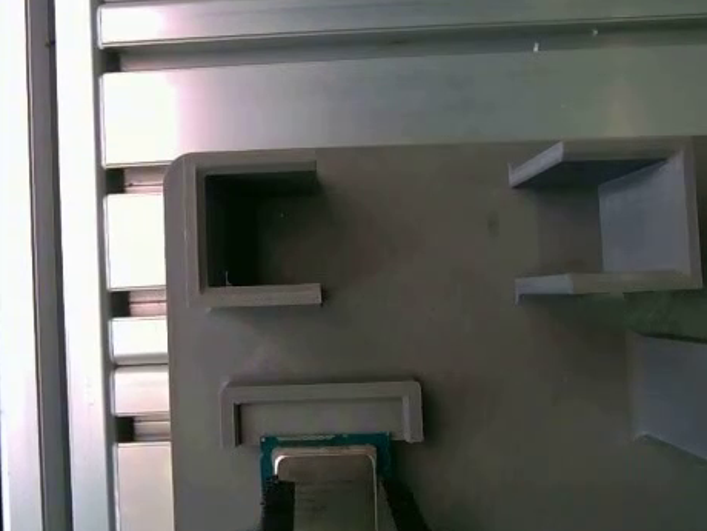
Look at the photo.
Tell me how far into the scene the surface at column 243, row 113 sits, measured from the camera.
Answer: 19.4 cm
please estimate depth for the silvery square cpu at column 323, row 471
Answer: 17.1 cm
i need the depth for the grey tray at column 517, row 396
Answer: 19.1 cm
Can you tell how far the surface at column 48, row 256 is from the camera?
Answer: 19.0 cm
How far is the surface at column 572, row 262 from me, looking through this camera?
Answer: 19.4 cm
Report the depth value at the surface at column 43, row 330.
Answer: 18.9 cm
